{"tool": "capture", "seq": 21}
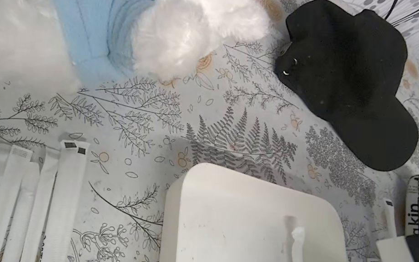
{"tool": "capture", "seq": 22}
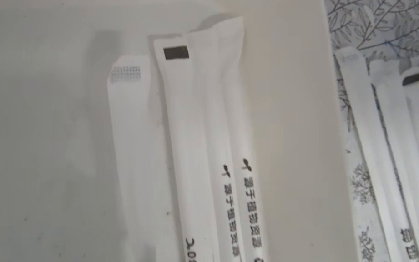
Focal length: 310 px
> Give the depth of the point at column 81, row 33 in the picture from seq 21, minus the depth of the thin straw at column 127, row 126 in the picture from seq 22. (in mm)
65 mm
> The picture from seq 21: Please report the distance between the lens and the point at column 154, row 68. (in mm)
approximately 178 mm
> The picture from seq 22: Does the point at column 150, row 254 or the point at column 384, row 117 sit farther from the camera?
the point at column 384, row 117
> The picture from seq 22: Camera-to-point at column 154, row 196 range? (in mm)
approximately 117 mm
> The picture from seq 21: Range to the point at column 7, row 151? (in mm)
approximately 202 mm
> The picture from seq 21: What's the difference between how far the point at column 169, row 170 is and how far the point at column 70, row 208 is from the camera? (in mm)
approximately 67 mm
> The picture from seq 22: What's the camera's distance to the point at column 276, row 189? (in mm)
approximately 134 mm
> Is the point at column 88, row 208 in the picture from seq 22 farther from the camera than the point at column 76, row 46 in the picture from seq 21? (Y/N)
N
